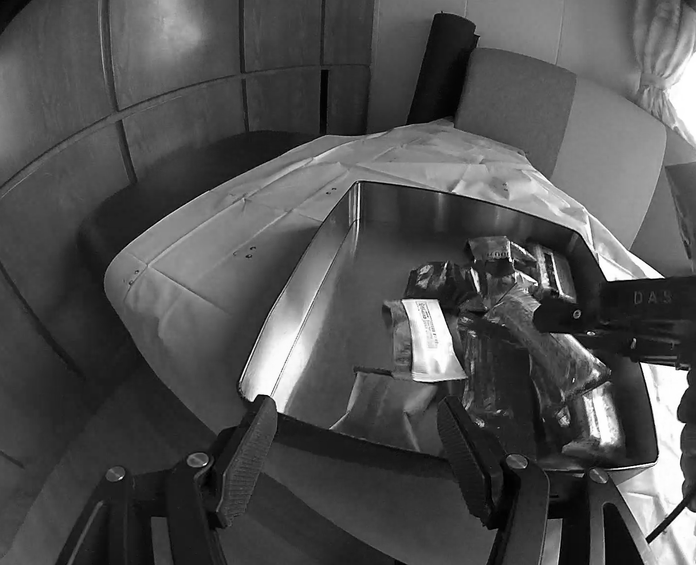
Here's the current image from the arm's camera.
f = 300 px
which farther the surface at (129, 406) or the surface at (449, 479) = surface at (129, 406)
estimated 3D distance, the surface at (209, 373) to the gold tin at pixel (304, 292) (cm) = 10
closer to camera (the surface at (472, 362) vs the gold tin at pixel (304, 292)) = surface at (472, 362)
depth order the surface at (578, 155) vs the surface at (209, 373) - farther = surface at (578, 155)
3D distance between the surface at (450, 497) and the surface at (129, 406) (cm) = 97
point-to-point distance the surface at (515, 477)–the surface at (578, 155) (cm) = 108
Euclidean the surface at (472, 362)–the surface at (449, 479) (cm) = 8
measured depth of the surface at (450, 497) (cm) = 14
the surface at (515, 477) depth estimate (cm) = 6
